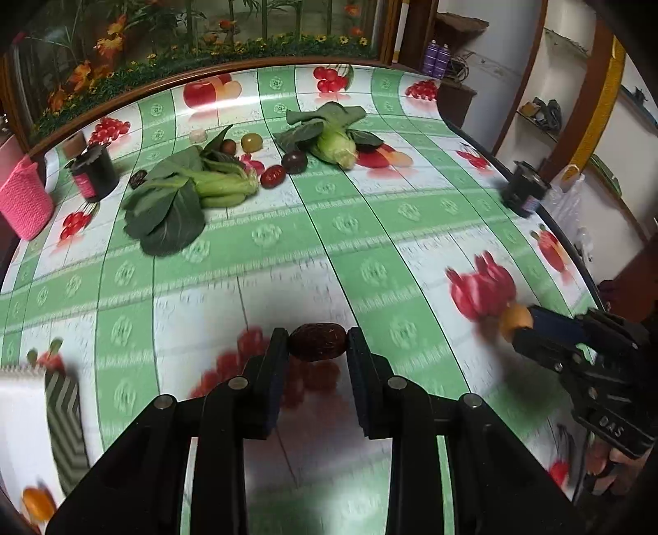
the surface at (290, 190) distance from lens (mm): 233
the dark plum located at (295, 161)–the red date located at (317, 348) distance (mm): 193
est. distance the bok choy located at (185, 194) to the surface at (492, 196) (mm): 358
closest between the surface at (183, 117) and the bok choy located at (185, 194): bok choy located at (185, 194)
